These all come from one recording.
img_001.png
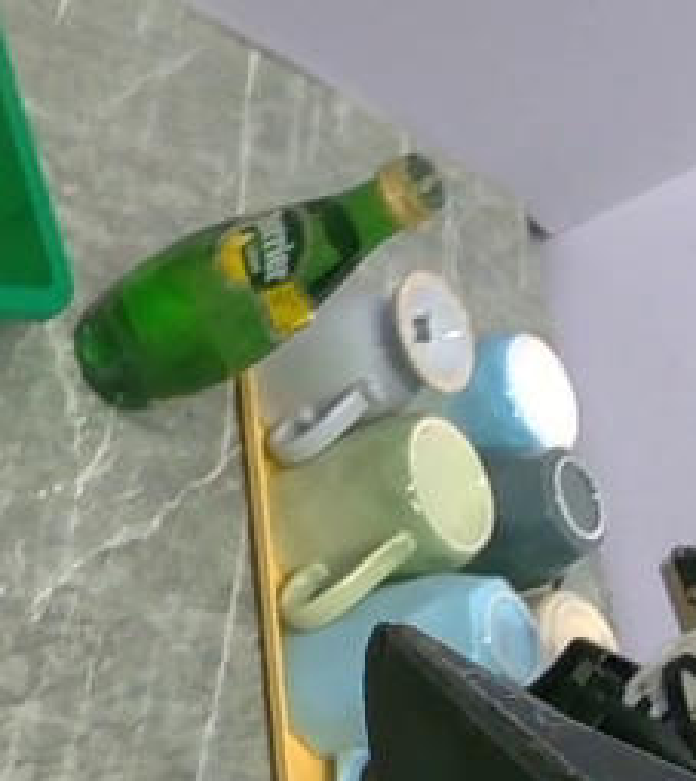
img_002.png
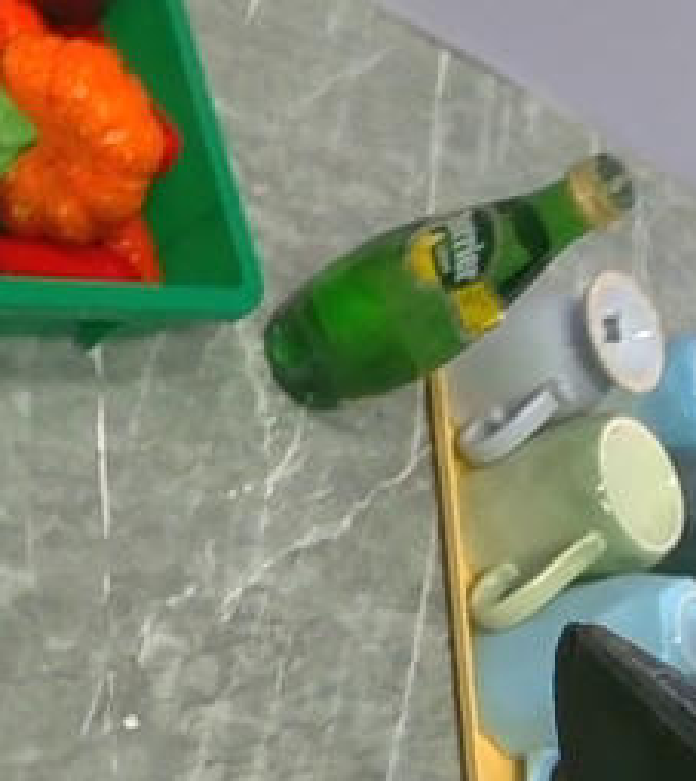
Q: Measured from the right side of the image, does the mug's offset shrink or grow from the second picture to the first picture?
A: grow
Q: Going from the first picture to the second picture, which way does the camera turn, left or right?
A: left
